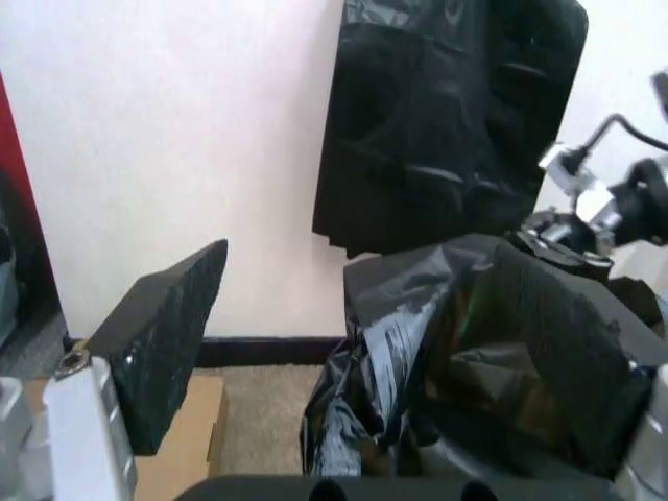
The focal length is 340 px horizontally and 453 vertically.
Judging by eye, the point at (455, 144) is 48 cm from the camera.
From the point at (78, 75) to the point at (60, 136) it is 7 cm.
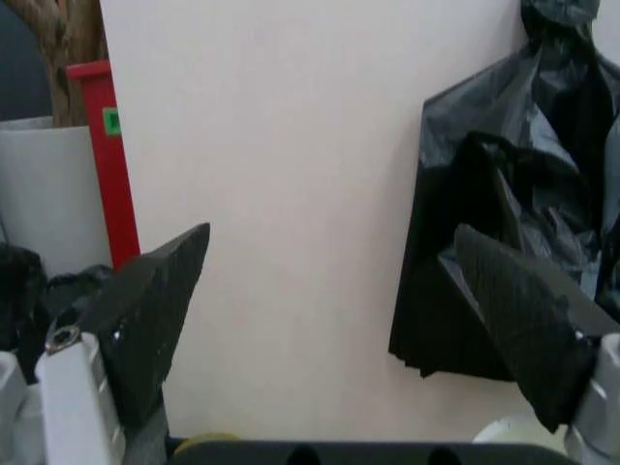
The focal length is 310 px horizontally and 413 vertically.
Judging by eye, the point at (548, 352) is 8 cm from the camera.
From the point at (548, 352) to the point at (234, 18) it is 45 cm.
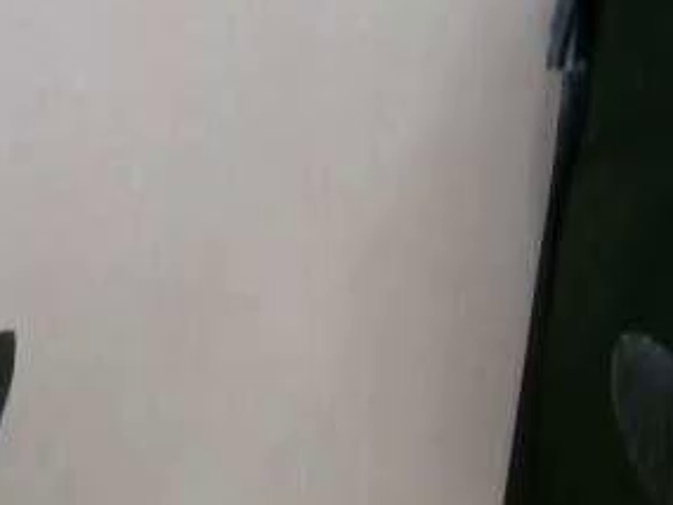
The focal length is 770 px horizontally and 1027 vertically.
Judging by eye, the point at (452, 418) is 54 cm from the camera.
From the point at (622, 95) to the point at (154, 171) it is 28 cm.
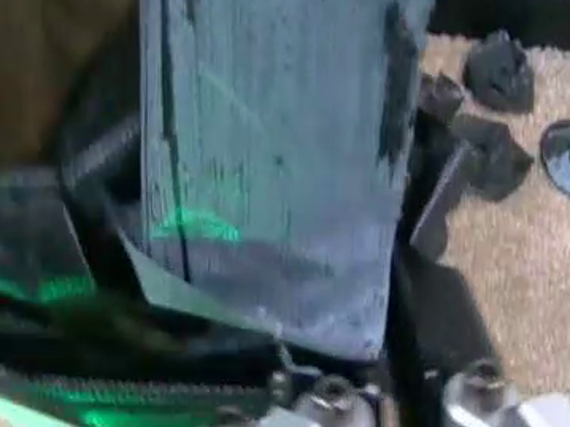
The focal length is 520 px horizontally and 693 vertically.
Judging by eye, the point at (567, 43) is 48 cm from the camera.
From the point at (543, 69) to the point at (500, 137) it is 8 cm.
